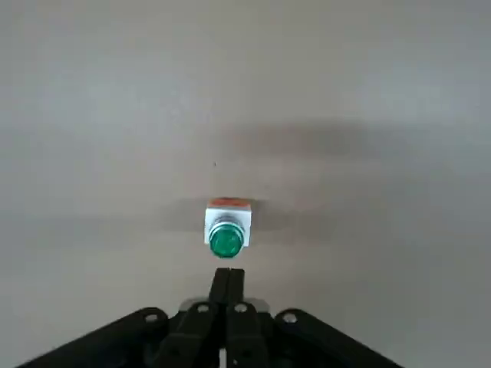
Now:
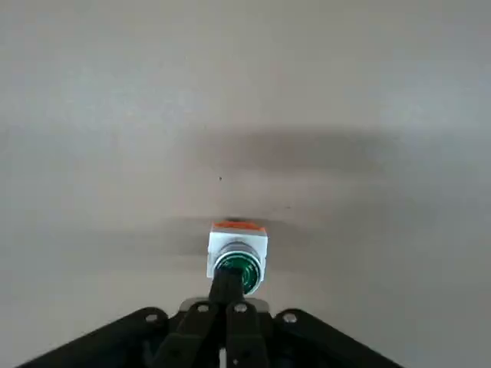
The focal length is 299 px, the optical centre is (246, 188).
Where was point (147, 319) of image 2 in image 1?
on the gripper
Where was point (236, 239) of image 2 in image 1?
[226, 214]
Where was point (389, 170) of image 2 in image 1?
[355, 155]
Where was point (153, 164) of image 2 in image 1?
[158, 154]
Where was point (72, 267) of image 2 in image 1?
[93, 242]
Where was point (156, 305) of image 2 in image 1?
[163, 272]
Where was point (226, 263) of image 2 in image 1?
[217, 233]
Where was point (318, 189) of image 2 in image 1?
[296, 172]
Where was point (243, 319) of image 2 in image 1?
on the gripper
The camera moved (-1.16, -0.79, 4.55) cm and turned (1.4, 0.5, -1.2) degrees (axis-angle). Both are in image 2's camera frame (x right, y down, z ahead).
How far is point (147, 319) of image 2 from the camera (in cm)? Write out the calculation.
Match in image 1: it moves with the camera, so can't triangulate
Depth by eye ≈ 10.2 cm
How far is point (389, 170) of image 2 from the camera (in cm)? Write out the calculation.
Match in image 1: (355, 155)
Lens distortion: small
Without the rotation = (355, 155) rotated by (-1.4, -0.5, 1.2) degrees = (352, 165)
Parallax in x = 352 - 389 = -37 px
Pixels from centre = 352 - 246 = 106 px
Depth = (focal length * move right - pixels from centre * move ahead) / parallax = (299 * (-1.16) - 106 * 4.55) / (-37) = (-346.84 - 482.3) / (-37) = -829.14 / (-37) = 22.4 cm
